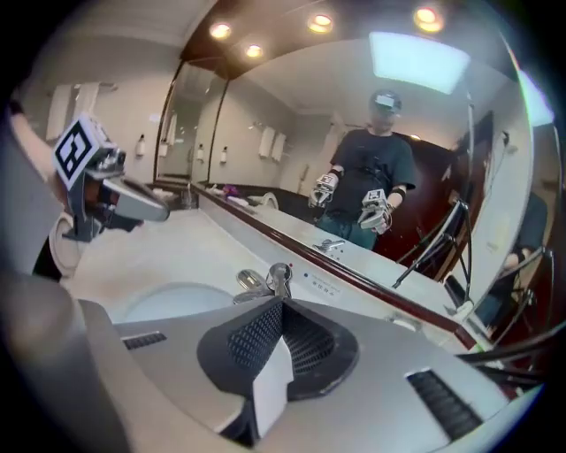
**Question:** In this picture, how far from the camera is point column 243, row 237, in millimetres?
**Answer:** about 500 mm

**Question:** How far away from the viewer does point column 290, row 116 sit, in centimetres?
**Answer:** about 163 cm

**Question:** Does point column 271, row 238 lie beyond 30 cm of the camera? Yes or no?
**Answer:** yes

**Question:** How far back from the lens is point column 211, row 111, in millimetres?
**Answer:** about 970 mm

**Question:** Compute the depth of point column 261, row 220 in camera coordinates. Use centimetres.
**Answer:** about 44 cm

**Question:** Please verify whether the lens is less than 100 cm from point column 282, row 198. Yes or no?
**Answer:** no

